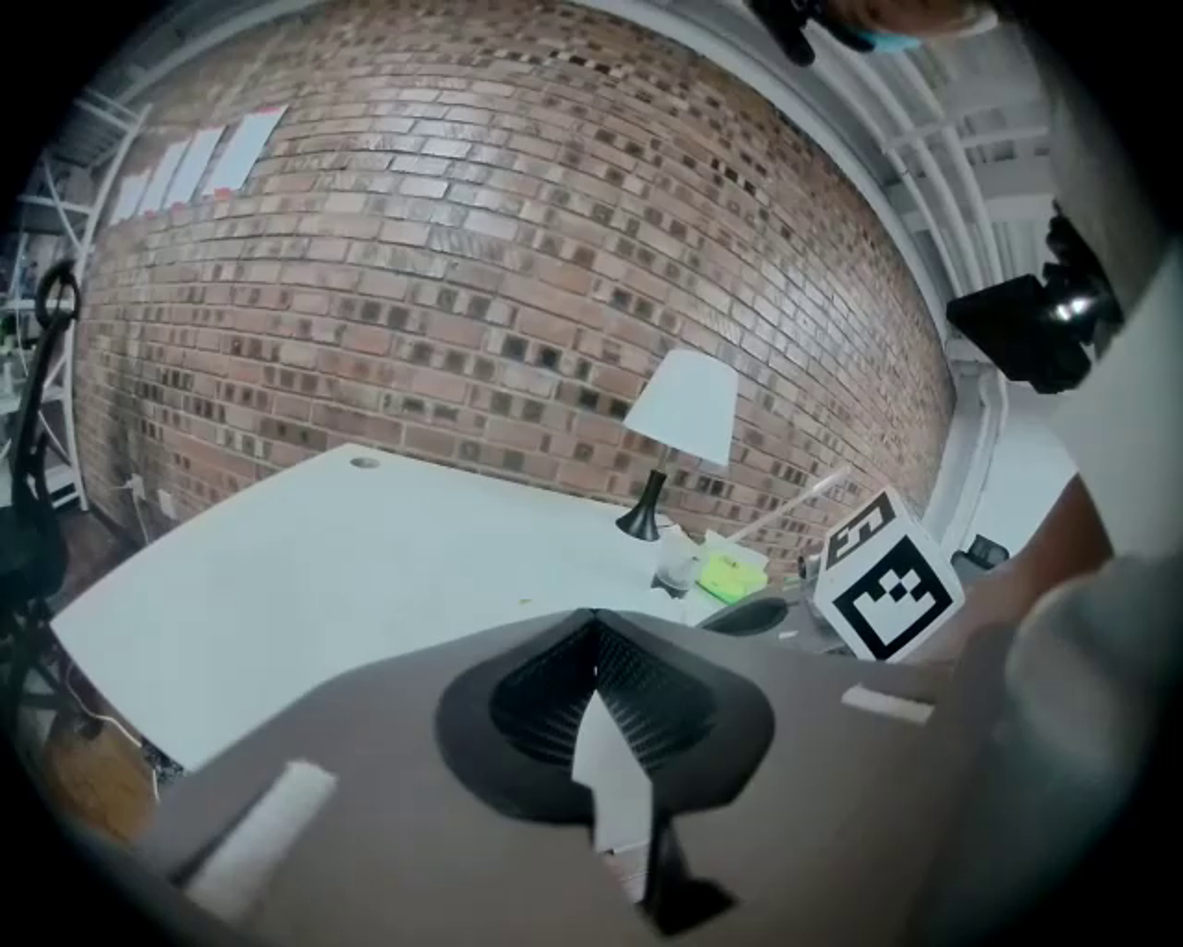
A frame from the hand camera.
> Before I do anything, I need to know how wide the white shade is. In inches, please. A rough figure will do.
6 inches
